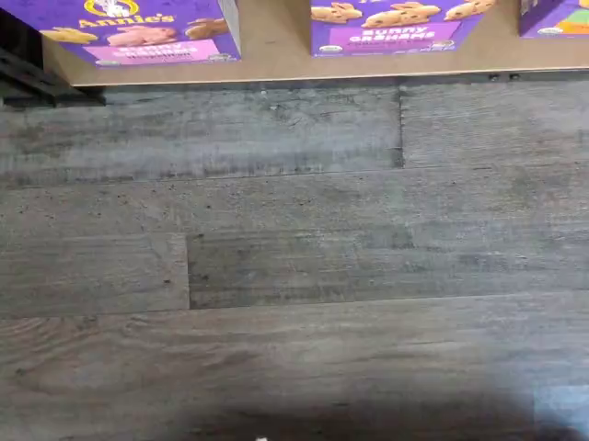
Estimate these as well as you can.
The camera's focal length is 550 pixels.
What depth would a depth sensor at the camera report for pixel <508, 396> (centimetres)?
59.9
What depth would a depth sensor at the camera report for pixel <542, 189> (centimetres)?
59.9
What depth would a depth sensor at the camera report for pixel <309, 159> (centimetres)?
60.3
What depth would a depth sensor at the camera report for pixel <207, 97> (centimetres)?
60.6
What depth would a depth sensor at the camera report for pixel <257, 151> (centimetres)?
60.4
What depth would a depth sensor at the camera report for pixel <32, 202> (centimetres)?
61.0
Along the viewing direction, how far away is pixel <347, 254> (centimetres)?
60.2
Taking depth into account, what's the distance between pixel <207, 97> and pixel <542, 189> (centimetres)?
37.5
